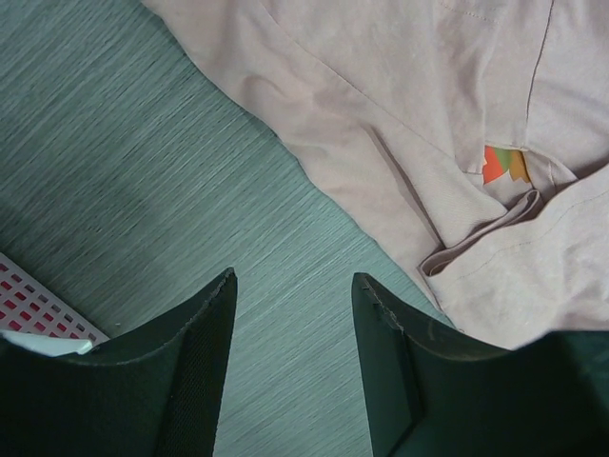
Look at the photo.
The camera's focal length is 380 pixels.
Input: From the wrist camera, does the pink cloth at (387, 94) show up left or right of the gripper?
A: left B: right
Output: B: right
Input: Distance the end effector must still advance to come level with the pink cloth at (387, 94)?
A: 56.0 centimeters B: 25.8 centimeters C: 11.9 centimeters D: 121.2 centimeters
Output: C: 11.9 centimeters
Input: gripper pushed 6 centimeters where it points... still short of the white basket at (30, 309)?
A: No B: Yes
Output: A: No
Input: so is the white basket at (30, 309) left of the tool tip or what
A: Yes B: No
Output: A: Yes
